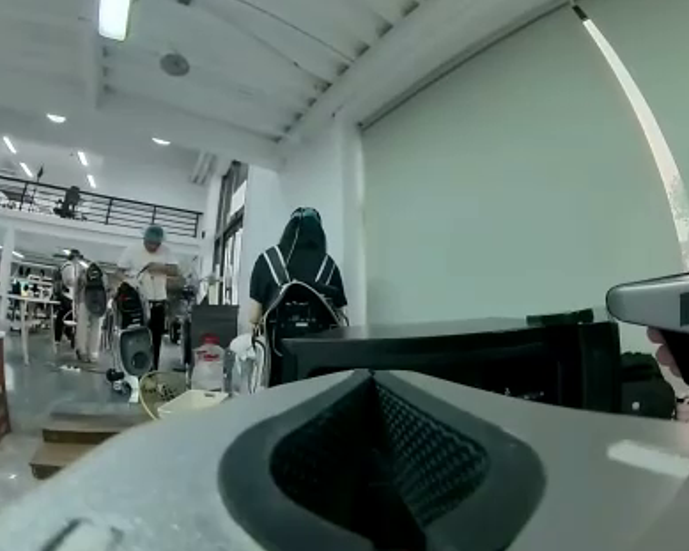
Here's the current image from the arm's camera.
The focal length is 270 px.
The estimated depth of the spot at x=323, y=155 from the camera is 2168 mm.
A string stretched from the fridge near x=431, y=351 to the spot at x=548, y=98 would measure 1517 mm.
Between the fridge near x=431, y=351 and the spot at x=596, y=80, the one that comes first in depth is the fridge near x=431, y=351.
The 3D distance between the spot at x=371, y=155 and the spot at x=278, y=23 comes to 1215 mm.
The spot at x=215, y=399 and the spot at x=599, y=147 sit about 2180 mm from each other.
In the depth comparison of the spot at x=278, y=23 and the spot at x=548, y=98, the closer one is the spot at x=548, y=98.
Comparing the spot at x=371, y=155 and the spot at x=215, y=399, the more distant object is the spot at x=371, y=155.
